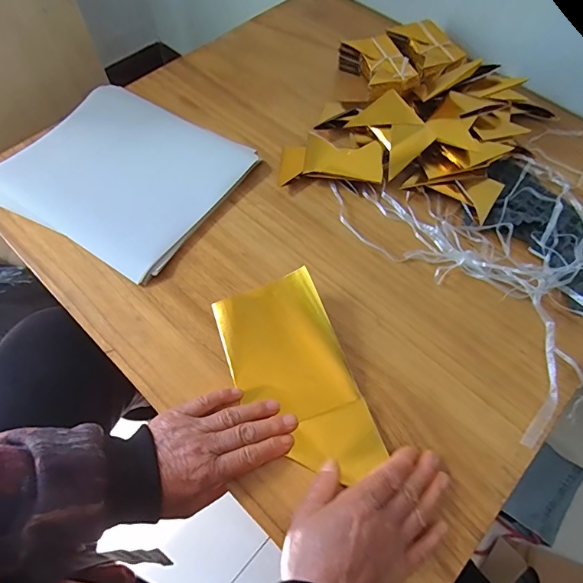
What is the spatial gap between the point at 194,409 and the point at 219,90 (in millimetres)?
450

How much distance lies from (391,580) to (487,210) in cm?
37.9

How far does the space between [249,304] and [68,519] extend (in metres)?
0.224

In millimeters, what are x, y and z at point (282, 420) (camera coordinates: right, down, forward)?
(-8, 114, 378)

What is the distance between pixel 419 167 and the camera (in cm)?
53.3

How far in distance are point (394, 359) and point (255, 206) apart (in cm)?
23.8

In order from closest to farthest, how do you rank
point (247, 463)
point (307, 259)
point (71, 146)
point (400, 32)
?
point (247, 463) < point (307, 259) < point (71, 146) < point (400, 32)

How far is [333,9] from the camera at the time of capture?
689 mm

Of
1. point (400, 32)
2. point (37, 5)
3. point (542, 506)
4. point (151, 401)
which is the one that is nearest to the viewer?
point (151, 401)

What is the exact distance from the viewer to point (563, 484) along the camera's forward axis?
2.446 ft

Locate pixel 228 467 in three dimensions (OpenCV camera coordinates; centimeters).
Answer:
(-5.2, 14.5, 35.0)

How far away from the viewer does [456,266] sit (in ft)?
1.519

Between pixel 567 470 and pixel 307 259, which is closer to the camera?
pixel 307 259

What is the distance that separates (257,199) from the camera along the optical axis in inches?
20.15

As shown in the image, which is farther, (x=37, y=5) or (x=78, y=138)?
(x=37, y=5)

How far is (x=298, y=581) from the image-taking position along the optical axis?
29.2 cm

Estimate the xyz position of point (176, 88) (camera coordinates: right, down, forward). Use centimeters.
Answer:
(-16.2, -28.6, 59.9)

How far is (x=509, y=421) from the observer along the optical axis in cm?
39.1

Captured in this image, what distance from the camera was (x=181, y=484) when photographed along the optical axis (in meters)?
0.338

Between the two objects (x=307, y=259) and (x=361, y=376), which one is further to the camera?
(x=307, y=259)

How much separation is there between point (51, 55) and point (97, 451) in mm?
1091

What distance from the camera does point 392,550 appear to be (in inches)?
12.49

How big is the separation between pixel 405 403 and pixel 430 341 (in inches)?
2.80
